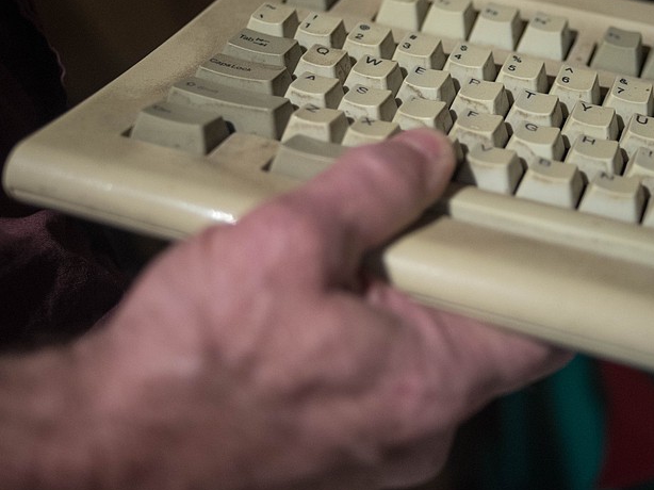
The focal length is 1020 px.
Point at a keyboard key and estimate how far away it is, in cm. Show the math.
Location: (235, 107)
Edge pixels: (168, 90), (288, 120)
Apparent span = √((288 − 168)² + (120 − 90)²) = 124 px
Actual span ≈ 3.7 cm
Distance from the camera = focal length × actual span ÷ apparent span = 1020 × 3.7 ÷ 124 = 30.4 cm
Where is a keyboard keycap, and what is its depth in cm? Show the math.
Location: (179, 128)
Edge pixels: (133, 121), (227, 133)
Apparent span = √((227 − 133)² + (133 − 121)²) = 95 px
Actual span ≈ 2.8 cm
Distance from the camera = focal length × actual span ÷ apparent span = 1020 × 2.8 ÷ 95 = 30.1 cm
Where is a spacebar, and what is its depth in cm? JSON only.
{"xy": [593, 234], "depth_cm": 28.1}
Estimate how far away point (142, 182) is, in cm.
28.7
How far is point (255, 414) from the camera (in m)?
0.272
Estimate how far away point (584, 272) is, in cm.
27.1
